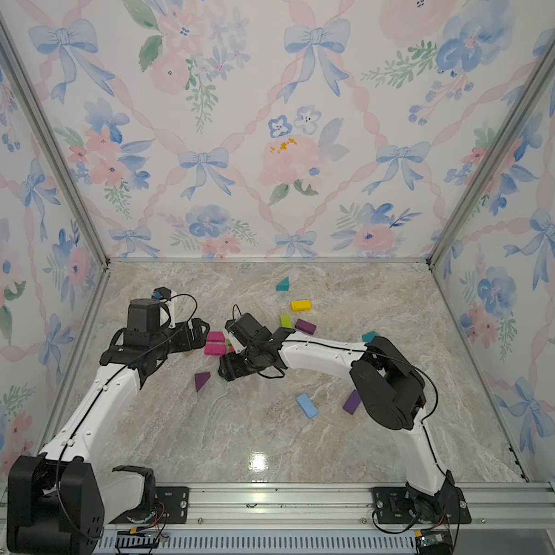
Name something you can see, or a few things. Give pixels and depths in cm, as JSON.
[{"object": "dark purple small block", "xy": [309, 328], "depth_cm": 105.8}, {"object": "purple triangular block", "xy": [200, 378], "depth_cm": 94.2}, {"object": "yellow small block", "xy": [297, 306], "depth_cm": 109.8}]
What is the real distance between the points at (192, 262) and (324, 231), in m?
0.475
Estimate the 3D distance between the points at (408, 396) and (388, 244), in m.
0.795
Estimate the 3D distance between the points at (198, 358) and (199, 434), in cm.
21.4
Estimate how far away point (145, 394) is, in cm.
92.3
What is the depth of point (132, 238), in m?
1.199
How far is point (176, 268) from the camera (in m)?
1.213
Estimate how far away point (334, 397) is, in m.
0.918
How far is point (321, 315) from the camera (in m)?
1.089
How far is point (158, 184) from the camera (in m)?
1.040
